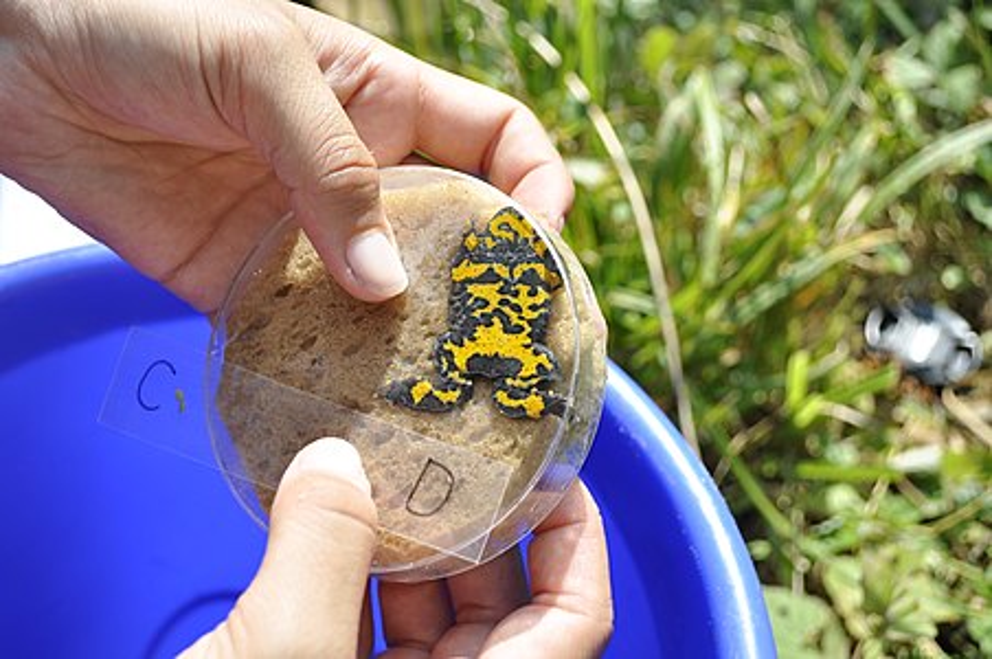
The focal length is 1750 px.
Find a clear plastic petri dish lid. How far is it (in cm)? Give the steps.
Position in the image: (418, 374)
Edge pixels: (207, 378), (602, 370)
Size in pixels = √((602 - 207)² + (378 - 370)²) = 395 px
True size ≈ 9.2 cm
Depth = focal length × true size / size in pixels = 1750 × 9.2 / 395 = 40.8 cm
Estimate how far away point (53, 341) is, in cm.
47.6
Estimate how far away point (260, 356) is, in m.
0.423
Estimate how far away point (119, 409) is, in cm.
42.7
